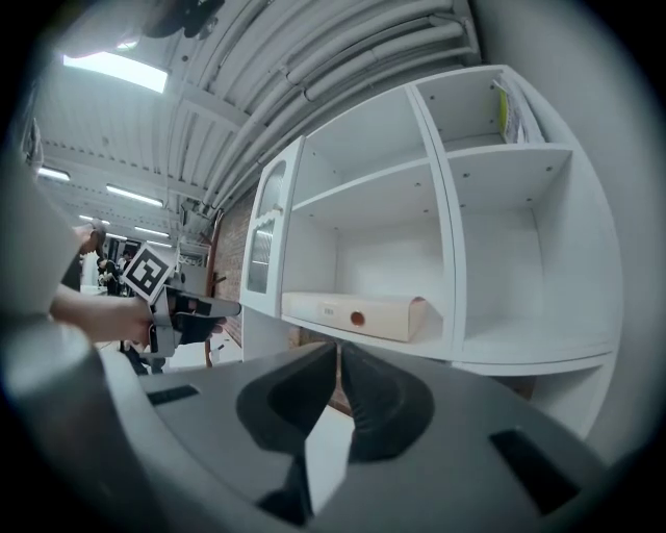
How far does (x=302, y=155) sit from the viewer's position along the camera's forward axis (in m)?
0.49

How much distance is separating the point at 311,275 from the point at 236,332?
1.41 meters

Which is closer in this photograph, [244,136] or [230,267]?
[244,136]

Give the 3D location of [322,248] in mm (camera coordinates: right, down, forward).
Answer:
(-55, -58, 559)

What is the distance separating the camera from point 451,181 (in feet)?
0.66

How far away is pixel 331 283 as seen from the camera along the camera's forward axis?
1.944 ft

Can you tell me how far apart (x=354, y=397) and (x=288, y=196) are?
0.50 metres

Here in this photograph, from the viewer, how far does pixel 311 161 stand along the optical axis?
52.7 centimetres

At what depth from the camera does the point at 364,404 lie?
0.246ft

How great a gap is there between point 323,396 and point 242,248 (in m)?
1.73

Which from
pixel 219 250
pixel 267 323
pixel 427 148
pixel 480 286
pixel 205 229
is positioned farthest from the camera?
pixel 205 229

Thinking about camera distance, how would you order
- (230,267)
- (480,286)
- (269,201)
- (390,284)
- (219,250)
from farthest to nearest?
(219,250)
(230,267)
(269,201)
(390,284)
(480,286)

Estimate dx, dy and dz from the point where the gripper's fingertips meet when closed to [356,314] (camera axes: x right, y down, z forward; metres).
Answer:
(0.040, 0.033, 0.153)

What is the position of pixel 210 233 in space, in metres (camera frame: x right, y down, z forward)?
(-2.869, -0.698, 2.970)

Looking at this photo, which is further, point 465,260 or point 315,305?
point 315,305

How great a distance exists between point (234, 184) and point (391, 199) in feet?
7.15

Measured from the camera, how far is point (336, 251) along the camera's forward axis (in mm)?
624

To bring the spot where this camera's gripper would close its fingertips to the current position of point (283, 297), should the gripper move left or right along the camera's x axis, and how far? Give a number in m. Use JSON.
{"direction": "left", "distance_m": 0.135}

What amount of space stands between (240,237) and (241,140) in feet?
3.29

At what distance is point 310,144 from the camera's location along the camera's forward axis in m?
0.52

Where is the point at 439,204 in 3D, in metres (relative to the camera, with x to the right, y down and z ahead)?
(0.160, -0.094, 0.212)

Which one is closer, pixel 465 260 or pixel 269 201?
pixel 465 260

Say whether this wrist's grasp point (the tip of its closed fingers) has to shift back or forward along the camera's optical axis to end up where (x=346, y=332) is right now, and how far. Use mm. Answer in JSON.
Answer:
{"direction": "forward", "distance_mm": 166}

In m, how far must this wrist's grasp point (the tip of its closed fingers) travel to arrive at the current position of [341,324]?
0.18

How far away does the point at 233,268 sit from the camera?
161.6 cm

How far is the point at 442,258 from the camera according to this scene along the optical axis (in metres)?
0.40

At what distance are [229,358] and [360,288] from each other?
1216 millimetres
